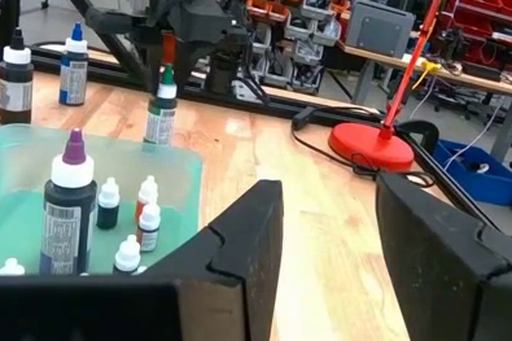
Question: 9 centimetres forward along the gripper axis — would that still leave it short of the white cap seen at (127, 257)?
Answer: yes

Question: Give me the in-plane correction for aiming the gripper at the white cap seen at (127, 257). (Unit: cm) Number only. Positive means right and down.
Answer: [-13.3, 15.2]

